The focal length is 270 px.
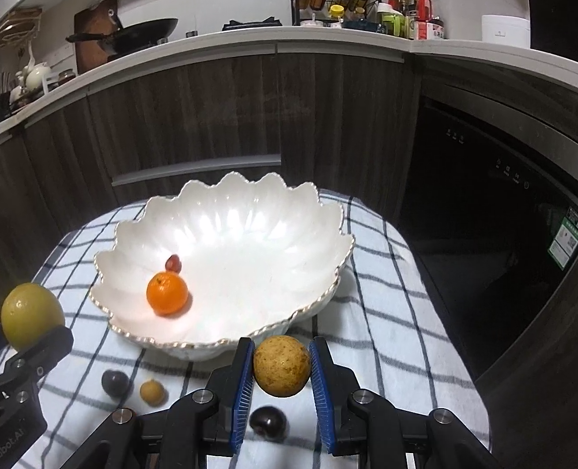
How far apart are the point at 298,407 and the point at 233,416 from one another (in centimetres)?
15.3

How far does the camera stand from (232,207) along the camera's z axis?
385mm

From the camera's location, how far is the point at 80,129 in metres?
0.66

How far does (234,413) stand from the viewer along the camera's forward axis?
0.06 metres

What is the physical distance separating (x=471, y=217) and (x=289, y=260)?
1.459ft

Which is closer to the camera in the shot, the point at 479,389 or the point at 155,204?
the point at 155,204

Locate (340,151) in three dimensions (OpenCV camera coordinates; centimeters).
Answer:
(15.7, -25.7, 80.0)

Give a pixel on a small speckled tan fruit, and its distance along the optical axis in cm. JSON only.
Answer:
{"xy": [282, 366], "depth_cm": 9.5}

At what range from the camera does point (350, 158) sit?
0.81m

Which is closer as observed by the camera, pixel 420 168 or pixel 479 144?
pixel 479 144

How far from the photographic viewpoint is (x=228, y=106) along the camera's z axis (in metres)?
0.70

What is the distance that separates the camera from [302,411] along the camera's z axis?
18.3cm

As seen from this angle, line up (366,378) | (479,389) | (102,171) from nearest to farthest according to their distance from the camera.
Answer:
(366,378) → (479,389) → (102,171)

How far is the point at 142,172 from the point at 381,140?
2.501 ft

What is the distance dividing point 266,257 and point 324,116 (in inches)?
22.18

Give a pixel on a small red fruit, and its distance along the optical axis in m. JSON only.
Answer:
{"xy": [174, 262], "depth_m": 0.310}

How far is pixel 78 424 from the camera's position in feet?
0.49

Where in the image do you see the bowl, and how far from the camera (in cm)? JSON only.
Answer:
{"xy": [234, 228], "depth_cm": 37.8}

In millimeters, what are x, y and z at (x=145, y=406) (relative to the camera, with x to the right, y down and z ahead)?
(-129, 149, 181)

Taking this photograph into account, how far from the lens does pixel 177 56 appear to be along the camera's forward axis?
0.59 metres
